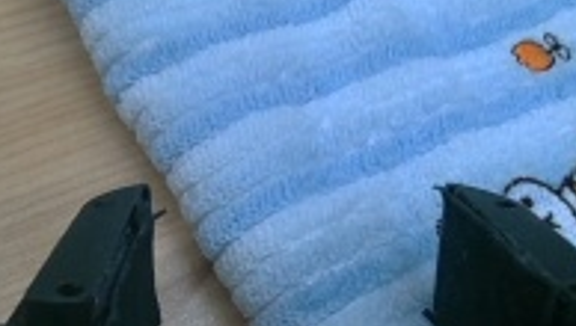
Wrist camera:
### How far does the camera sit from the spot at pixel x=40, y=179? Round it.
0.12 meters

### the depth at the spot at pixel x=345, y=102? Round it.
0.12 meters

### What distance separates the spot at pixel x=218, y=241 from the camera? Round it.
0.11 meters

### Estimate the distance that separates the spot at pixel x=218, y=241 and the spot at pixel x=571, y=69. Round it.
0.08 meters

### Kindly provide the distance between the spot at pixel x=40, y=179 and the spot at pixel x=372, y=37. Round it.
0.07 meters

